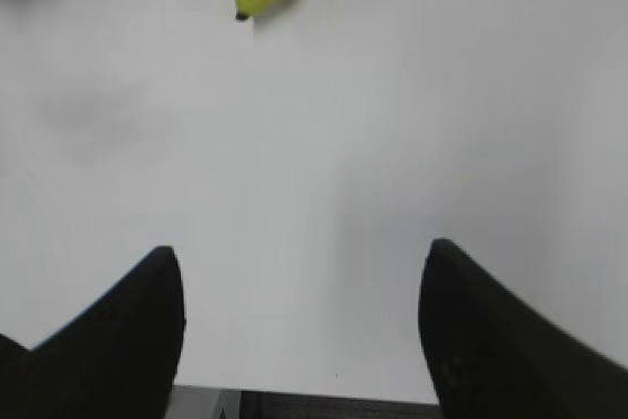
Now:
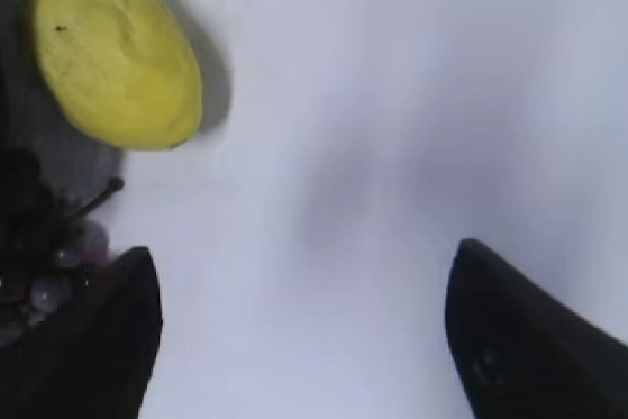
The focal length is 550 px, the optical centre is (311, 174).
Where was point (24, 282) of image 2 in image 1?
out of view
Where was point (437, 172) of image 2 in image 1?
out of view
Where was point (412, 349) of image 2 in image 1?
out of view
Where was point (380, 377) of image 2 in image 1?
[434, 14]
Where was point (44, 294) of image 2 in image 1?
out of view
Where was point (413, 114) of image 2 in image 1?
out of view
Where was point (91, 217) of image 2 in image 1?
out of view
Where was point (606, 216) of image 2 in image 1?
out of view
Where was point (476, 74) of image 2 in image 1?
out of view
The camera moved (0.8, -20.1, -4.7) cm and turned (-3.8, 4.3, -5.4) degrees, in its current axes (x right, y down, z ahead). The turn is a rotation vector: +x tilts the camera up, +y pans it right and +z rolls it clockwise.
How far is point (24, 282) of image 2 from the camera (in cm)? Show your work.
Same point in image 1: out of view, so can't triangulate
Depth ≈ 24.0 cm
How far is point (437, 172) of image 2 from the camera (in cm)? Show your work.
Same point in image 1: out of view, so can't triangulate
Depth ≈ 27.4 cm
